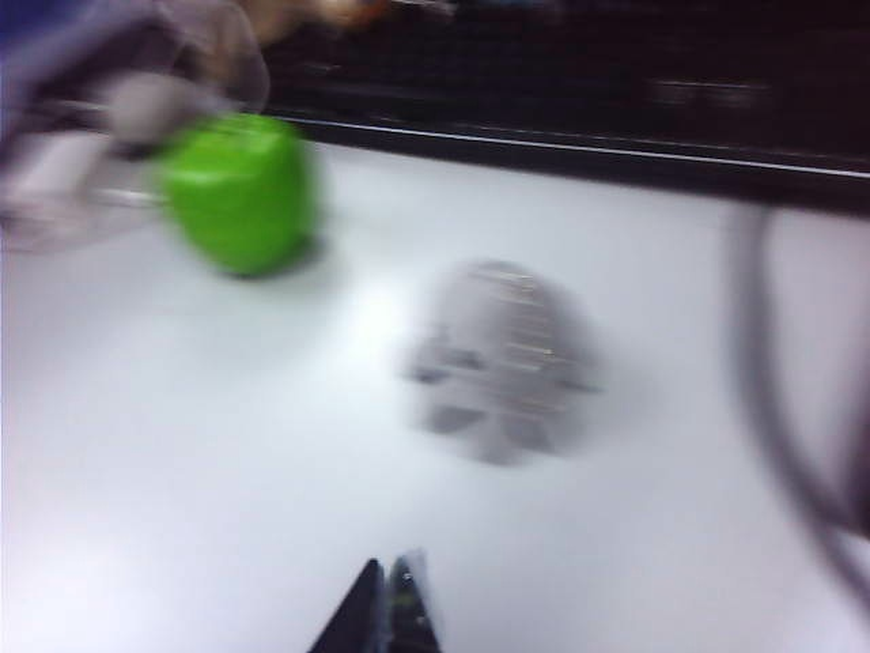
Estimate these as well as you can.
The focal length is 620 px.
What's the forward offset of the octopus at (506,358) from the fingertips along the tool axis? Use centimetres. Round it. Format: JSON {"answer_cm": 12}
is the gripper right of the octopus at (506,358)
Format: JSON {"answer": false}
